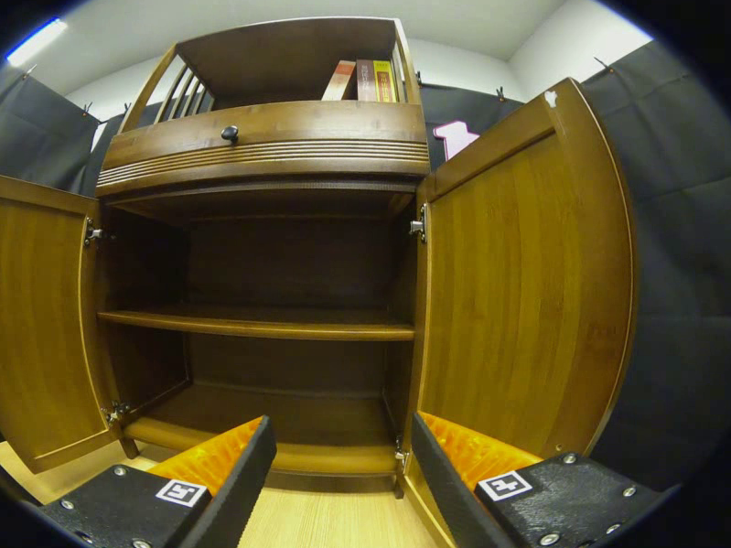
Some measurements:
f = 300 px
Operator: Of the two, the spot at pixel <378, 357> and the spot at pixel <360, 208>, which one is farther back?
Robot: Farther: the spot at pixel <378, 357>
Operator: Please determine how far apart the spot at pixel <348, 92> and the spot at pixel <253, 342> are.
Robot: My estimate is 32.4 inches.
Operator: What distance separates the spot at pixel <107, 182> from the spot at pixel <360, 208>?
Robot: About 20.2 inches apart.
